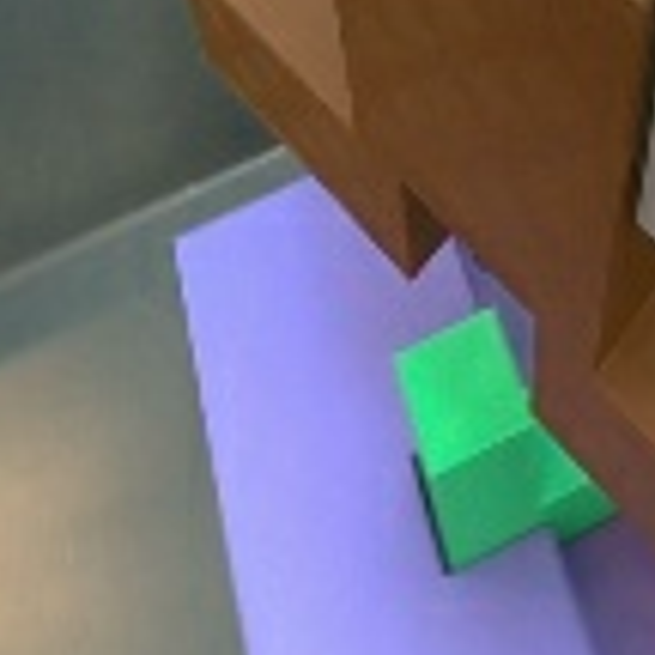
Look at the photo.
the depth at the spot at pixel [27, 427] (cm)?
I'd say 41.5 cm.
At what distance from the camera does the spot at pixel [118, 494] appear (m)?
I'd estimate 0.394 m.
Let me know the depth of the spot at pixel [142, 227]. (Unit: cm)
Roughly 44.3 cm from the viewpoint.
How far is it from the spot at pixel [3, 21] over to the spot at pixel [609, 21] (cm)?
I'd say 32.9 cm.
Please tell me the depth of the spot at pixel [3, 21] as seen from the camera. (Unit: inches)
Roughly 15.2 in.
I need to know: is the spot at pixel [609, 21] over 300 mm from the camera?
no
